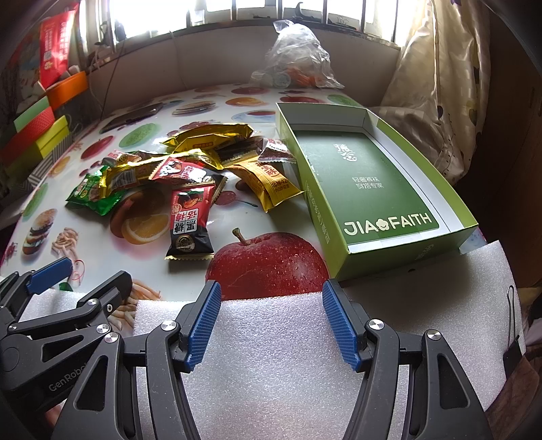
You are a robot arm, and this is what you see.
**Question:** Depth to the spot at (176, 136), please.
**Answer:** 226 millimetres.

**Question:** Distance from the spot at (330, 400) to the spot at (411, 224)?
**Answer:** 156 millimetres.

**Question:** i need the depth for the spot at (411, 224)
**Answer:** 158 millimetres.

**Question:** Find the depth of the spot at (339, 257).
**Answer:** 113 millimetres.

